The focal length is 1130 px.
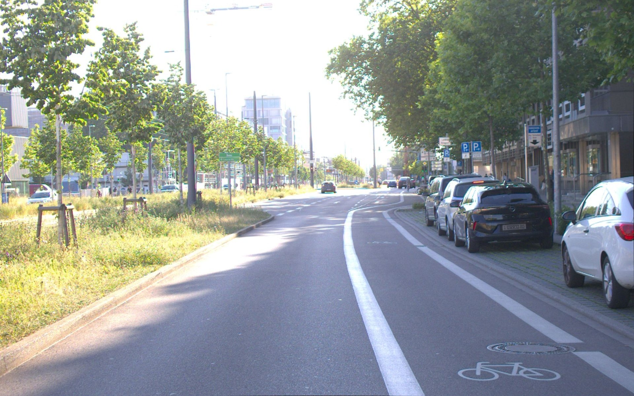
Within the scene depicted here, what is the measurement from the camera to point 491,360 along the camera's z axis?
989cm

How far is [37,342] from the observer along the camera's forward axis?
1058 cm

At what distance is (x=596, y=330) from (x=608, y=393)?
11.7 feet

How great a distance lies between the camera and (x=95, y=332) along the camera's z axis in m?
12.0

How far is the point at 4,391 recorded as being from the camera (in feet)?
27.6

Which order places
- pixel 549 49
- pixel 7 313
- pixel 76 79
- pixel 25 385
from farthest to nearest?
pixel 549 49
pixel 76 79
pixel 7 313
pixel 25 385

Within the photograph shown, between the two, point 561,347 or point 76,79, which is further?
point 76,79

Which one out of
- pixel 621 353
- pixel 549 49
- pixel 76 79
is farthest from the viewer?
pixel 549 49

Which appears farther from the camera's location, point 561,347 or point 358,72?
point 358,72

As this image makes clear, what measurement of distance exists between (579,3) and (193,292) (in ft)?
35.3

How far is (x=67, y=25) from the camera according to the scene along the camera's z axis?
68.8ft

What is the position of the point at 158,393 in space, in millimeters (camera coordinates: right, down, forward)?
(-1165, 1481, 8455)

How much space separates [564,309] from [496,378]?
5202 millimetres

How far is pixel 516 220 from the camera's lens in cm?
2323

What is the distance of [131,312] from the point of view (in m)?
13.7

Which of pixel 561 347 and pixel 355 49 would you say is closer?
pixel 561 347

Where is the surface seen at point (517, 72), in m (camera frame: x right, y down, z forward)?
(5.53, -3.29, 30.88)

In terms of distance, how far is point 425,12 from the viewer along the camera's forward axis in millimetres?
77599

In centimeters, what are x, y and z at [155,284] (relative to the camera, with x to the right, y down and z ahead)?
(-233, 132, 1653)

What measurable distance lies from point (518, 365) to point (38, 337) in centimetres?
449

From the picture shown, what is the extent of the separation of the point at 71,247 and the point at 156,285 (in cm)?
561

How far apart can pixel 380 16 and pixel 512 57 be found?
149 feet

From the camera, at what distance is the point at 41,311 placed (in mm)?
12494
